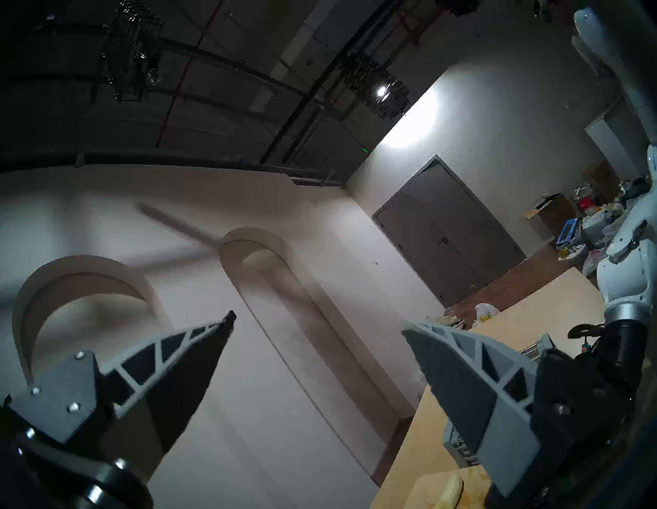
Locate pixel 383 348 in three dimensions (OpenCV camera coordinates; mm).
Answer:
(585, 906, 2315)

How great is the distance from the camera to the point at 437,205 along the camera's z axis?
160.06 inches

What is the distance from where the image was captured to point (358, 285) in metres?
2.721

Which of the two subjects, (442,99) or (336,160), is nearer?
(442,99)

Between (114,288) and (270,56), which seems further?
(270,56)

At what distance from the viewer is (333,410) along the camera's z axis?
70.92 inches

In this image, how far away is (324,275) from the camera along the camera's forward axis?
2470mm

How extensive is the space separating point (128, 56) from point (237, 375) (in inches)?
60.81

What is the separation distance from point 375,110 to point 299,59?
11.135 ft

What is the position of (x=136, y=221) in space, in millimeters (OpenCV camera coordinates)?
(-1251, -208, 1560)

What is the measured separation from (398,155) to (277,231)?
2.992 meters

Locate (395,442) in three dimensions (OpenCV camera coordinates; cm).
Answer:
(60.1, 155.6, 184.1)

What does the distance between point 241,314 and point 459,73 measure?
4580mm

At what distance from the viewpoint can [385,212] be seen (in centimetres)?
463.9

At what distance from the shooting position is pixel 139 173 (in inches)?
71.98

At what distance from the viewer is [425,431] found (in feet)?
1.916

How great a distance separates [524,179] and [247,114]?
458.1 centimetres

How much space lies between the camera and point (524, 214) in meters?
3.301

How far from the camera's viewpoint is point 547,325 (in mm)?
586

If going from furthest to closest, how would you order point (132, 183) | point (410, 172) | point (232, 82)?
point (410, 172), point (232, 82), point (132, 183)

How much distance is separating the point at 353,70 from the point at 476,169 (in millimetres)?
2715

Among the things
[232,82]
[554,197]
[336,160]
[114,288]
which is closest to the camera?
[114,288]

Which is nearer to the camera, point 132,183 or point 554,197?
point 132,183
